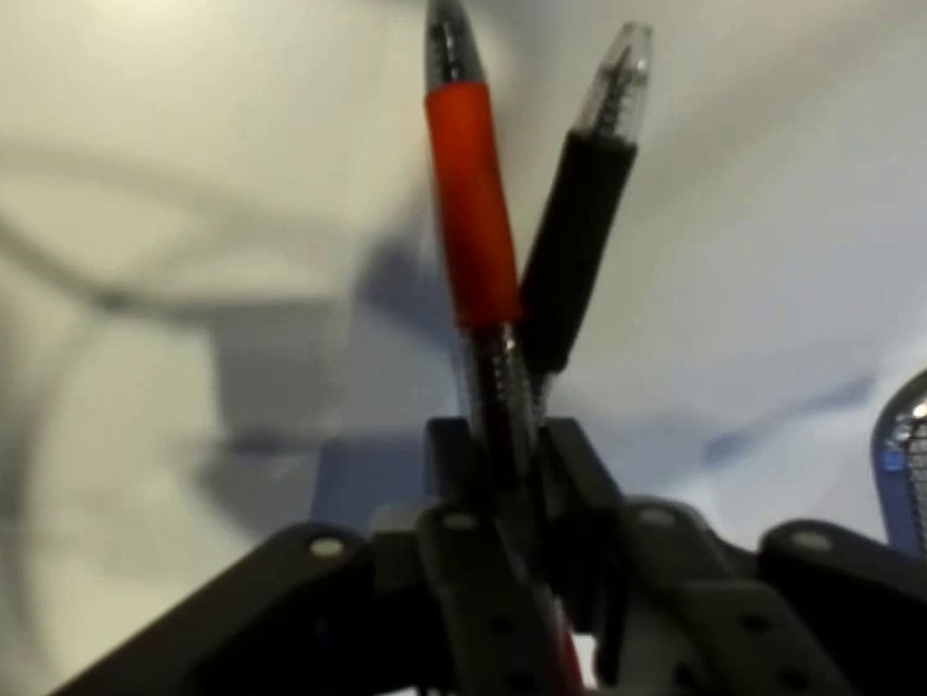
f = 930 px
[INFO] the red pen @ (x=476, y=204) depth estimate (inches): 6
[INFO] the black pen @ (x=580, y=237) observed depth (inches): 6
